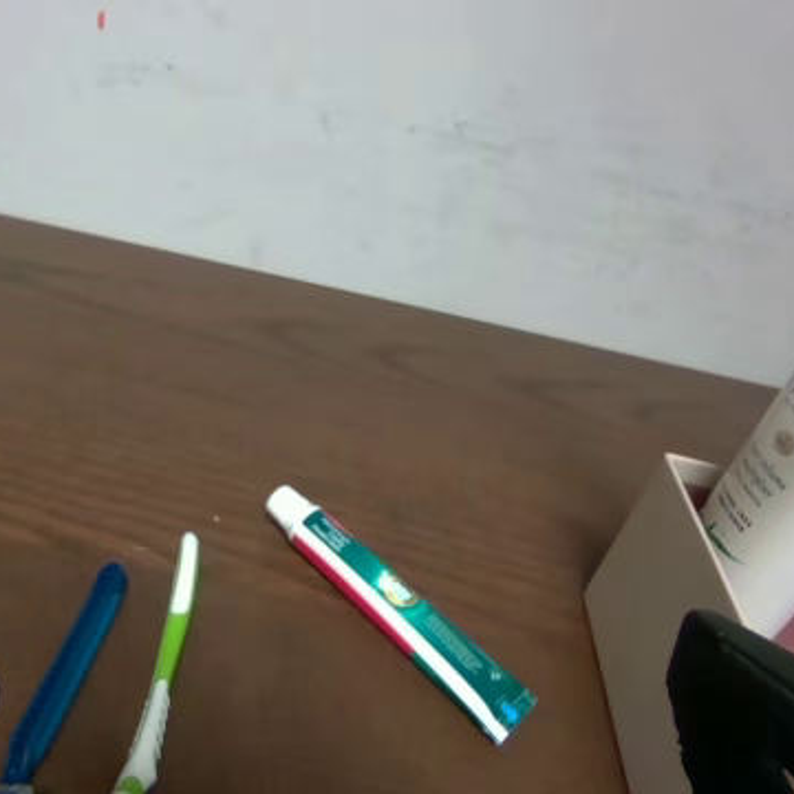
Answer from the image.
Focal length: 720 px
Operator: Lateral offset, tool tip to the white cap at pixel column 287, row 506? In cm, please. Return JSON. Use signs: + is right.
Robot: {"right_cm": -1.3}
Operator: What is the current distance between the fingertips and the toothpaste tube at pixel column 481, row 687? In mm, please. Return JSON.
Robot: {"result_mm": 219}
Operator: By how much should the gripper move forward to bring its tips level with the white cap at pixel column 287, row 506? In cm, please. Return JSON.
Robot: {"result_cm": 21.4}
